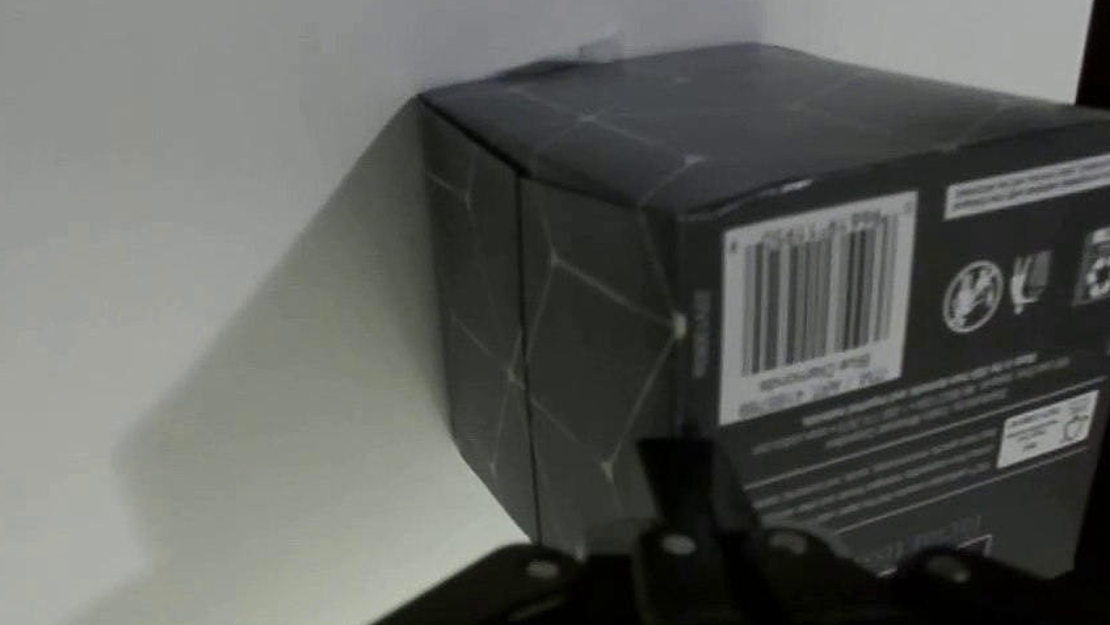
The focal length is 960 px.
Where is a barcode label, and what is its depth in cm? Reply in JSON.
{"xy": [818, 264], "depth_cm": 16.8}
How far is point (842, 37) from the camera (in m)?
0.301
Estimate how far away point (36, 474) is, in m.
0.259
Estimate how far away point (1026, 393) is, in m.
0.203
